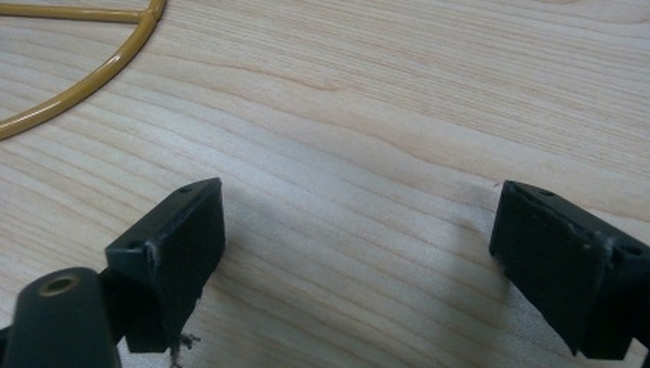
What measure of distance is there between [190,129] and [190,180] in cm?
2.6

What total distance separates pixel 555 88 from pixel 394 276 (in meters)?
0.116

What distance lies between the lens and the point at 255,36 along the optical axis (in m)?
0.175

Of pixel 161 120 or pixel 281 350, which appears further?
pixel 161 120

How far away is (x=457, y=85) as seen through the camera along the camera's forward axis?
0.156 meters

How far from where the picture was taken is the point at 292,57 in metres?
0.168

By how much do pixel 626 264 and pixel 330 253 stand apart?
0.281 ft

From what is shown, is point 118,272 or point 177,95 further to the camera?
point 177,95

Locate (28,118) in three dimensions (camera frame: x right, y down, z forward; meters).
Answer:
(-0.142, -0.031, 0.158)

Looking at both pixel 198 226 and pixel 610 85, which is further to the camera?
pixel 610 85

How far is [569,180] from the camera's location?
0.437ft

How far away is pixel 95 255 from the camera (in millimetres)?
131

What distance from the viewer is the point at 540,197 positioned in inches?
3.28

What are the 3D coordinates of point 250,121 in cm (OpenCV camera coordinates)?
(-3.4, -2.8, 15.3)

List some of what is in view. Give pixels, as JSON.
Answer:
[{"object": "wire stand", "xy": [97, 78]}]

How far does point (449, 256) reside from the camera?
12.4 centimetres

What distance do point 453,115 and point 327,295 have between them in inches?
3.73

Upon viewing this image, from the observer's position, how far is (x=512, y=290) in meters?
0.117
